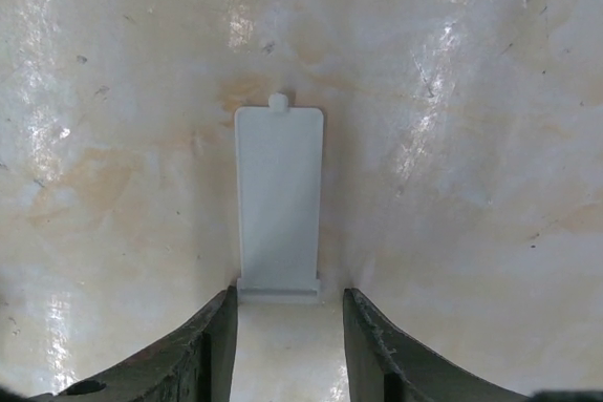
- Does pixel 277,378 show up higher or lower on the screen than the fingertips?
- lower
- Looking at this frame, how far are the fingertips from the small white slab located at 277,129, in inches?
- roughly 2.2 in
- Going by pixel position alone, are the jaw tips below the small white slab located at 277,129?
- yes
